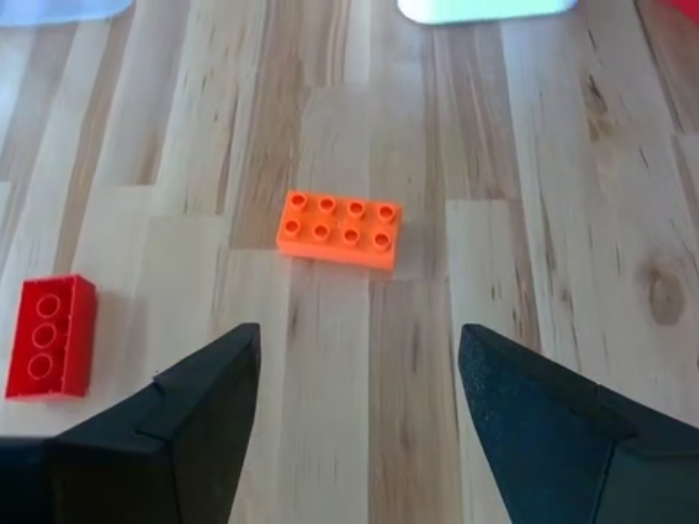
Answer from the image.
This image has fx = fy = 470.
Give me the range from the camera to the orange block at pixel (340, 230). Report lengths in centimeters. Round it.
25 cm
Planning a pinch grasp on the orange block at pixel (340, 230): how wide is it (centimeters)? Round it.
3 cm
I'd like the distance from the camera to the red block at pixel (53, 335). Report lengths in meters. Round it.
0.25 m
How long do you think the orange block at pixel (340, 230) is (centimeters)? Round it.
6 cm
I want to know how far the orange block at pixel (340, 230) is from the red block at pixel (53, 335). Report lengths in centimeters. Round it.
16 cm
